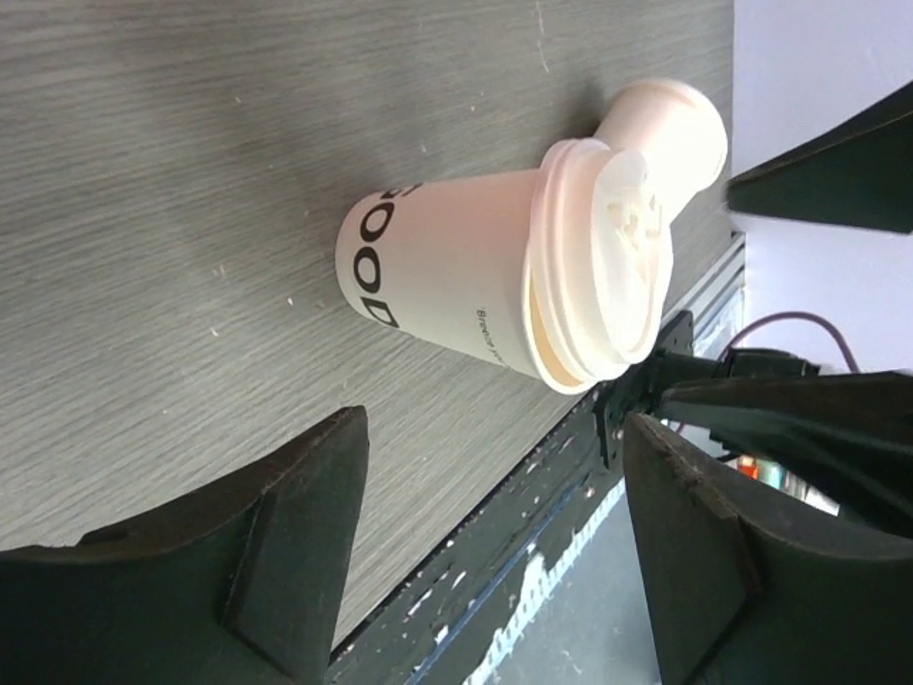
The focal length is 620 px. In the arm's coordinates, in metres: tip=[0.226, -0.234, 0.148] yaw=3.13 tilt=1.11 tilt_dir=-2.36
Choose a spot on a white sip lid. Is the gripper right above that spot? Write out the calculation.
White sip lid: at (598, 234)
Going straight down, the gripper lands at: (198, 357)
Error right in the picture ≈ 0.072 m
Error up in the picture ≈ 0.044 m
Picture right, in the arm's axes = (cos(yaw), sin(yaw)) = (cos(3.13), sin(3.13)) = (-1.000, 0.012)
Picture up, in the arm's axes = (-sin(yaw), cos(yaw)) = (-0.012, -1.000)
Move = error right × picture right + error up × picture up = 0.072 × (-1.000, 0.012) + 0.044 × (-0.012, -1.000) = (-0.073, -0.043) m
New position = tip + move = (0.226, -0.234) + (-0.073, -0.043) = (0.153, -0.277) m
Distance to move = √((-0.073)² + (-0.043)²) = 0.085 m
Lined up (within 0.02 m)? 0.085 ≥ 0.02, so no
